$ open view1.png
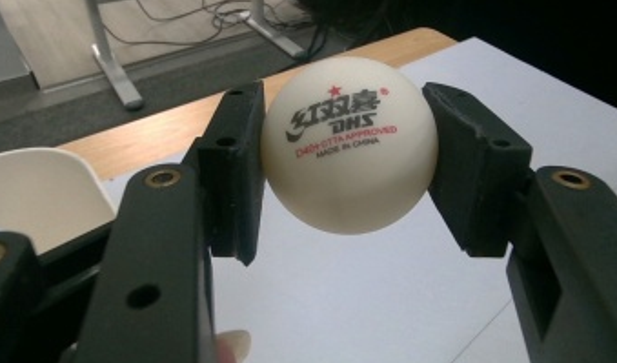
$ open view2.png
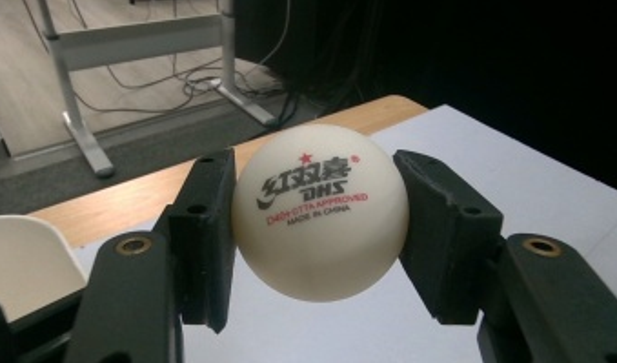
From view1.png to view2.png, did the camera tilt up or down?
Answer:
up
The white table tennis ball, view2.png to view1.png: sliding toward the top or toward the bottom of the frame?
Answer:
toward the top
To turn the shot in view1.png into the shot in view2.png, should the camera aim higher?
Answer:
yes
